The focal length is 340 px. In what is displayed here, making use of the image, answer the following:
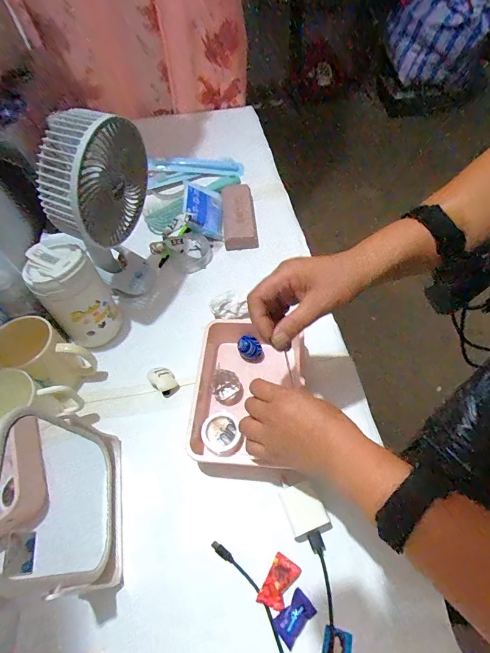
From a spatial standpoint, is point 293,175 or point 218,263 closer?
point 218,263

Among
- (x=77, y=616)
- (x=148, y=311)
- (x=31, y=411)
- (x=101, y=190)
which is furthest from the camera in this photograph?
(x=148, y=311)

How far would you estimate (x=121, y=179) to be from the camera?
467 millimetres

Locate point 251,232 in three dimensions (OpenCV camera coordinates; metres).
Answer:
(0.012, -0.181, 0.665)

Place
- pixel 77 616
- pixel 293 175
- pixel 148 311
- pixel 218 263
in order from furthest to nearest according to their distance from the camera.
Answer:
pixel 293 175, pixel 218 263, pixel 148 311, pixel 77 616

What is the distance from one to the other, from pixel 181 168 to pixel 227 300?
1.513 ft

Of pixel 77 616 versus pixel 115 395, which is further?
pixel 115 395

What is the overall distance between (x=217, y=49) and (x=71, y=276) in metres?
0.799

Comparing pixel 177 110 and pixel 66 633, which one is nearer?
pixel 66 633

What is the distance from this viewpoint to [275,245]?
701 millimetres

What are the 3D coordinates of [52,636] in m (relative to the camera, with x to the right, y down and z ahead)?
(-0.198, 0.320, 0.355)

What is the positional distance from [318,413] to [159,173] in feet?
2.342

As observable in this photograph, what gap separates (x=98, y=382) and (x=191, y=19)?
31.54 inches

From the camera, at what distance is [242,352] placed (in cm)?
51.1

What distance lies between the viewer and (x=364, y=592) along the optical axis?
361 millimetres

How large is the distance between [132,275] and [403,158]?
1.942ft

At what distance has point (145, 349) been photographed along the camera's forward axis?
57.6 cm

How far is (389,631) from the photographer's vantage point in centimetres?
34.2

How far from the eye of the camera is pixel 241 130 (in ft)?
3.442

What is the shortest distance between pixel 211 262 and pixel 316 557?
0.486 metres

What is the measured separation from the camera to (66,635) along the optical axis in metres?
0.357

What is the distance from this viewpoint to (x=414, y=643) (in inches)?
13.25

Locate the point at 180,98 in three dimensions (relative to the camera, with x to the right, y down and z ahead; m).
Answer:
(-0.197, -0.701, 1.055)
